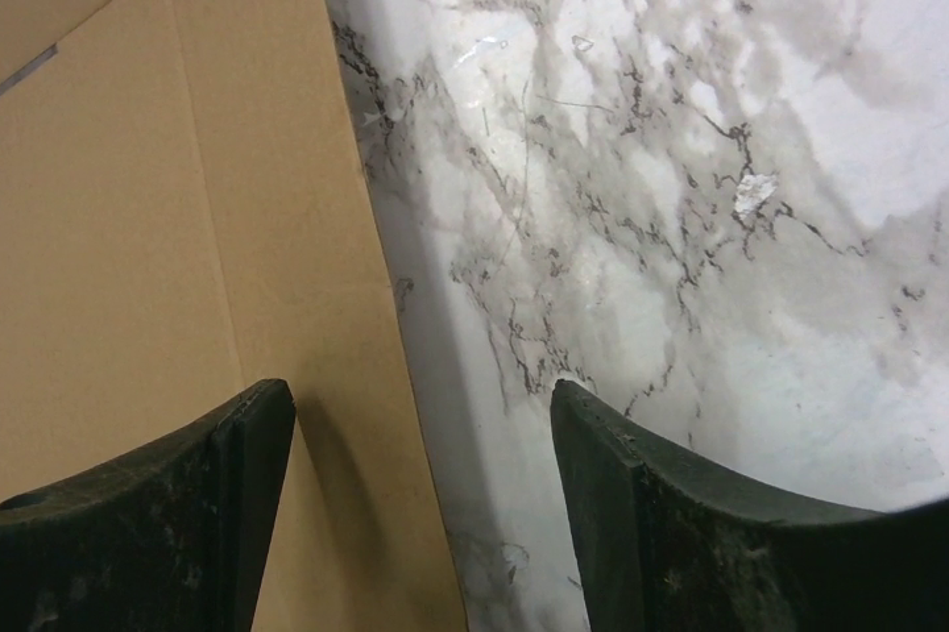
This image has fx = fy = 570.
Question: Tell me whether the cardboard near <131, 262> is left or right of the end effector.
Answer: Going by the photo, left.

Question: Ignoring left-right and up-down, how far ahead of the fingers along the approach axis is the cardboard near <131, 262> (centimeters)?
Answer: The cardboard near <131, 262> is 6.5 cm ahead.

